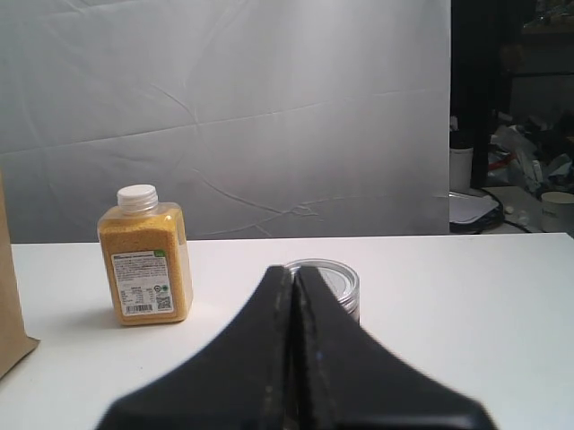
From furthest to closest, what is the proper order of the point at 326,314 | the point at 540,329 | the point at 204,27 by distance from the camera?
the point at 204,27 > the point at 540,329 > the point at 326,314

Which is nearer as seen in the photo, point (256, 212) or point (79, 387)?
point (79, 387)

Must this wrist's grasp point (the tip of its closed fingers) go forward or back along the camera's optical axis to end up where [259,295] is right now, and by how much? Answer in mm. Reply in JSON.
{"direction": "back", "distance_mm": 23}

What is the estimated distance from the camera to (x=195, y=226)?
0.988 metres

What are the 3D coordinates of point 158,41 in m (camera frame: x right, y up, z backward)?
(-0.249, 0.302, -0.866)

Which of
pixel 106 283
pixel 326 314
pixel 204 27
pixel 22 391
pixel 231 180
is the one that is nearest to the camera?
pixel 326 314

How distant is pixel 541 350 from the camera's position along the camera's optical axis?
1.455 ft

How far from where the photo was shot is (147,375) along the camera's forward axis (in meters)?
0.434

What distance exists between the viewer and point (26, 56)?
88.5 centimetres

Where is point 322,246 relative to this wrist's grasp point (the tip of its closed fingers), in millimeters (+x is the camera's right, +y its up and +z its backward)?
(55, -44, -568)

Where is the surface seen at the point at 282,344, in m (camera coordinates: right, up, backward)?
(-0.001, -0.026, -0.078)

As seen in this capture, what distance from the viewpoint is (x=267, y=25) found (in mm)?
854

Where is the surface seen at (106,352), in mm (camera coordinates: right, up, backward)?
(-191, -165, -474)

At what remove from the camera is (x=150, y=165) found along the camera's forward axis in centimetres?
94.5

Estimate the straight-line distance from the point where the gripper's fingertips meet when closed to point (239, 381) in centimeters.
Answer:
5.9

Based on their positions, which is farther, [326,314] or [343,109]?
[343,109]

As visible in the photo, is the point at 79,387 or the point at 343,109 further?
the point at 343,109

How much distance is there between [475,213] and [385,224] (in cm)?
39.2

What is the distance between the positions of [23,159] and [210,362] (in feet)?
3.429

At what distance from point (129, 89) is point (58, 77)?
14.2 cm

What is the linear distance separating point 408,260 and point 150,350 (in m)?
0.365

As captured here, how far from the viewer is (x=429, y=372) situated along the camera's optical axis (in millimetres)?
421

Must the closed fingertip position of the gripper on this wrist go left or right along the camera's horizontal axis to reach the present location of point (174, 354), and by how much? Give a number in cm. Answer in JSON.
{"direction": "left", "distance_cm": 11.8}

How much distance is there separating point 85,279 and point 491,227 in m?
1.019

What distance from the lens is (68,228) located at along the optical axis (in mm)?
997

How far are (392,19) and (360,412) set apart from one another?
89.8cm

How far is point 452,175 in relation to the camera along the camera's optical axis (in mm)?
1380
